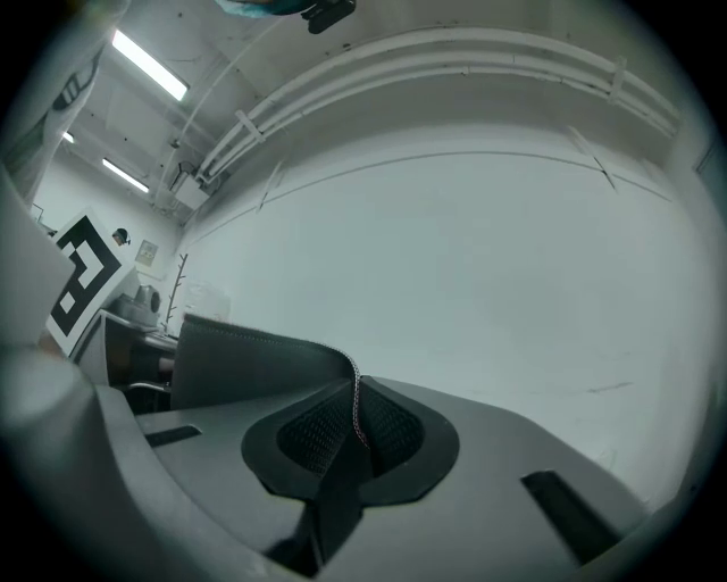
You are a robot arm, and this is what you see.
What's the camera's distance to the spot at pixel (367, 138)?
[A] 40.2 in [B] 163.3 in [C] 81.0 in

A

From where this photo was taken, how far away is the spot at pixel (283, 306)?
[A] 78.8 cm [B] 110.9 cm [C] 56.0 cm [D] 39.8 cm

A

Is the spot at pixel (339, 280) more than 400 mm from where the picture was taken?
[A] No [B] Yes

B

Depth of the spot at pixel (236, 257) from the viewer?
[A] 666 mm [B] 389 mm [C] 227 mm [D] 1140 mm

D

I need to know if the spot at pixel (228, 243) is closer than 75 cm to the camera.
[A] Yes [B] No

B

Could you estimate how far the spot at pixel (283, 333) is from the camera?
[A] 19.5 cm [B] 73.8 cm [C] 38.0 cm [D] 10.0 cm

B

